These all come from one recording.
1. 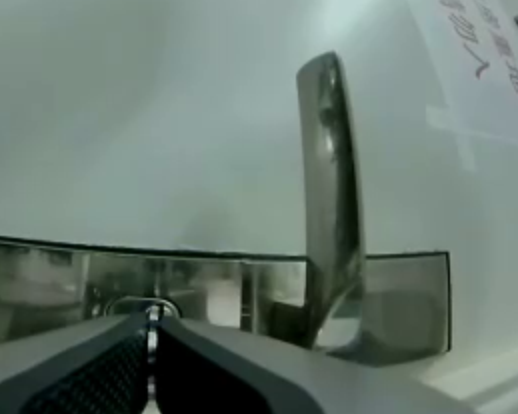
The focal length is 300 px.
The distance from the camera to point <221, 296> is 0.156 meters.
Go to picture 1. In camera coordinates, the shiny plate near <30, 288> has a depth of 0.125 meters.
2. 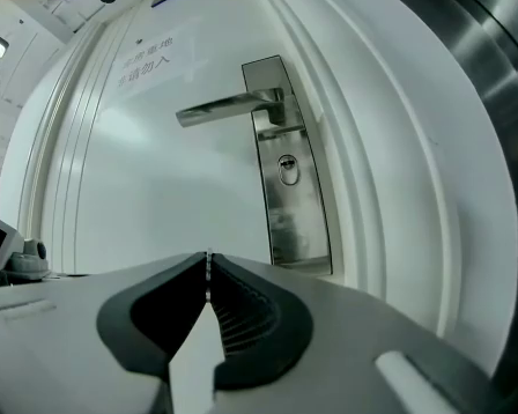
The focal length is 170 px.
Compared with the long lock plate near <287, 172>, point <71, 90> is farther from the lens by 0.134 meters.
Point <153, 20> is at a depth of 0.305 meters.
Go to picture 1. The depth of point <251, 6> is 0.213 meters.
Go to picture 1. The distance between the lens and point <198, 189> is 0.170 meters.
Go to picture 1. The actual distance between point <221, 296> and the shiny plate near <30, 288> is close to 0.100 meters.
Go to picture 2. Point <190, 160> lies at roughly 0.242 meters from the camera.
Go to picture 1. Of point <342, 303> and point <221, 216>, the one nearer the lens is point <342, 303>.
